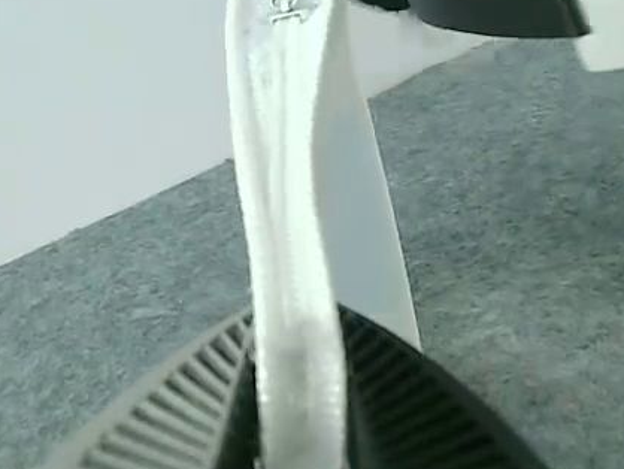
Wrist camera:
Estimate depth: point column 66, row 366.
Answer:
about 0.350 metres
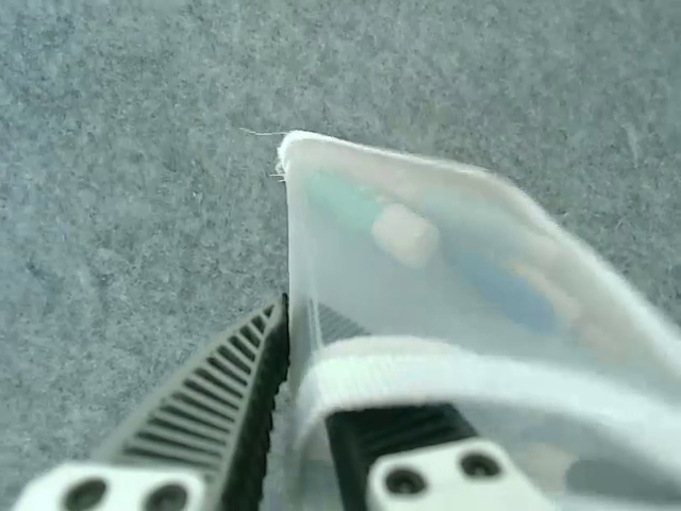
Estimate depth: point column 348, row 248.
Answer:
about 0.249 metres
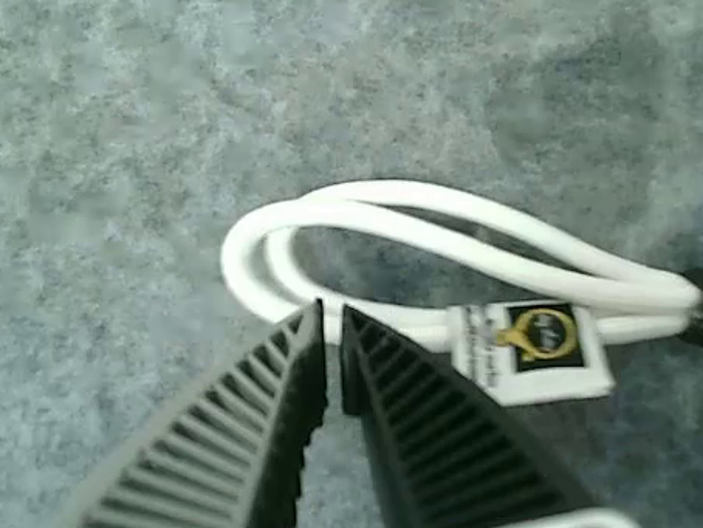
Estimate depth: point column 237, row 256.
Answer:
about 0.143 metres
